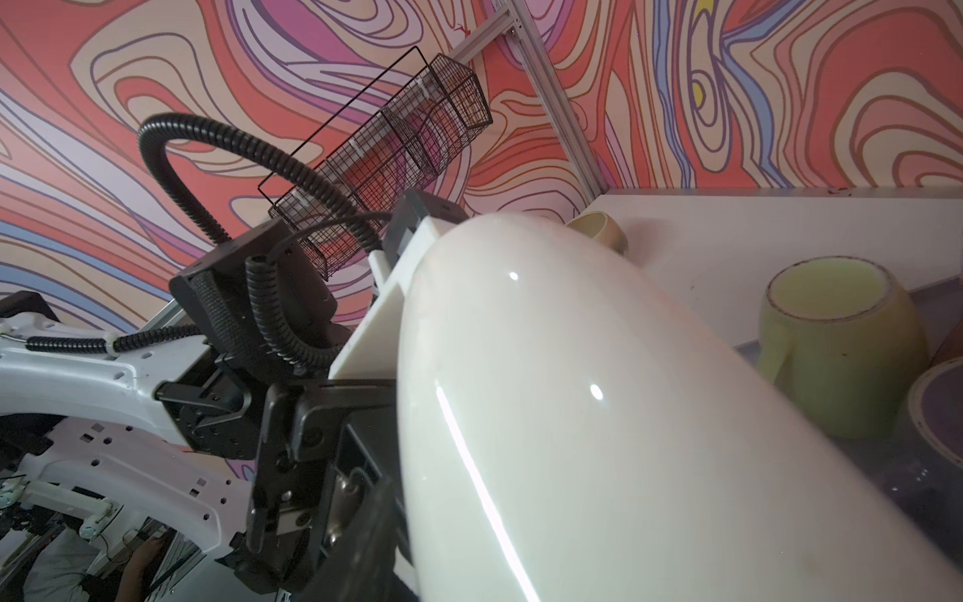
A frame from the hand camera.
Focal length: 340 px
Is the pale glazed mug at column 844, row 356 positioned to the left or right of the gripper in this frame? Tell me briefly.
Hmm, right.
how far ahead of the gripper tips is the pale glazed mug at column 844, row 356 along its axis
Use mm. Answer in a sentence.
I'd say 106 millimetres.
